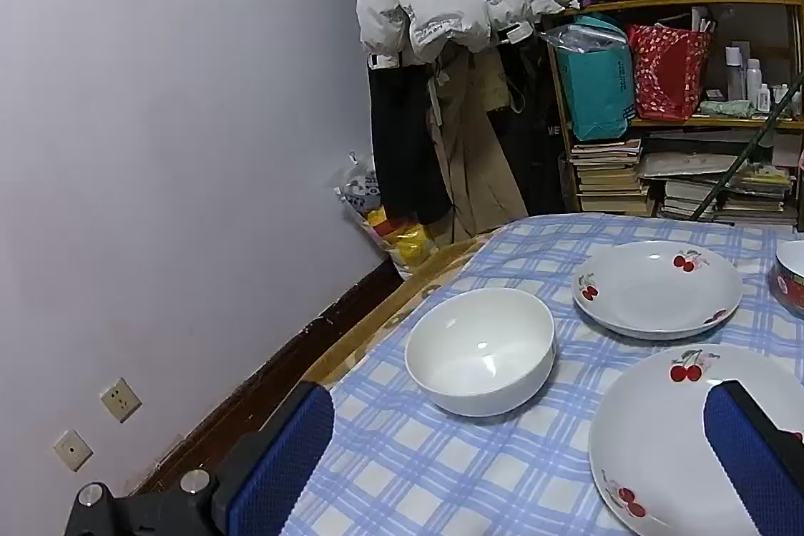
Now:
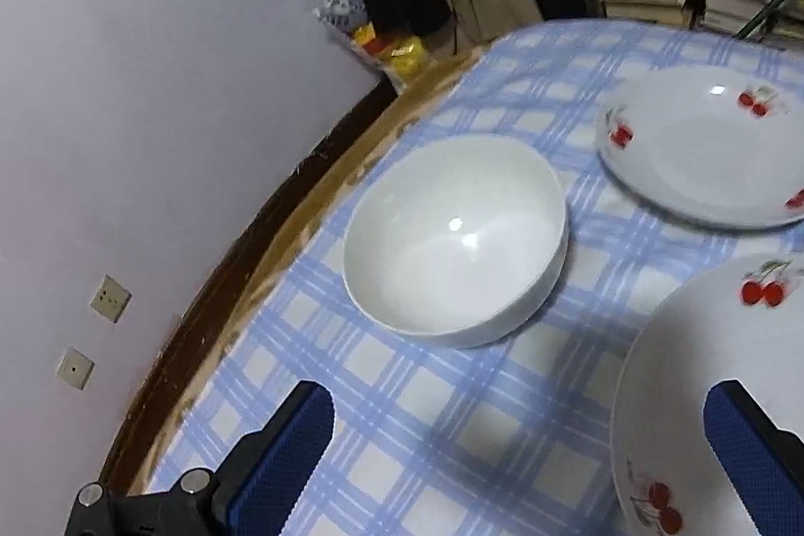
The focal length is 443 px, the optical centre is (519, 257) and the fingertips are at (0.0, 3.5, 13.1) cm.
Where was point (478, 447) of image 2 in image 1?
[499, 480]
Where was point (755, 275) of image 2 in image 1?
[679, 361]
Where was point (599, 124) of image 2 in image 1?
[575, 286]
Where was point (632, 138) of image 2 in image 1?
[597, 294]
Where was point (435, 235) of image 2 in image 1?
[464, 354]
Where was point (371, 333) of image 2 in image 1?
[415, 419]
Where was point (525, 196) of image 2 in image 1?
[528, 324]
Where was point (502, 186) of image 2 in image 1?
[511, 321]
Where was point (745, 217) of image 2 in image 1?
[676, 332]
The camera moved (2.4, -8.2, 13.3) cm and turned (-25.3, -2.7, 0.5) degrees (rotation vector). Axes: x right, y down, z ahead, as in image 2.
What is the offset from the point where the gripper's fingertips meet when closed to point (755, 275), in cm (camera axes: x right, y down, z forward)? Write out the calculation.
In image 1: (679, 361)
Lens distortion: too large to triangulate
Depth ≈ 22.4 cm
Right of the camera ≈ 13.2 cm
Down from the camera ≈ 1.0 cm
Offset = (right, down, depth) − fingertips = (13.2, 1.0, 22.4) − (0.0, 3.5, 13.1) = (13.2, -2.5, 9.3) cm
If I closed now, would that point be between the fingertips? no
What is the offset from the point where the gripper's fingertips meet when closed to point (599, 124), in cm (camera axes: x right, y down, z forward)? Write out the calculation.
In image 1: (575, 286)
Lens distortion: too large to triangulate
Depth ≈ 31.3 cm
Right of the camera ≈ 5.9 cm
Down from the camera ≈ -9.8 cm
Offset = (right, down, depth) − fingertips = (5.9, -9.8, 31.3) − (0.0, 3.5, 13.1) = (5.9, -13.3, 18.2) cm
If I closed now, would that point be between the fingertips? no
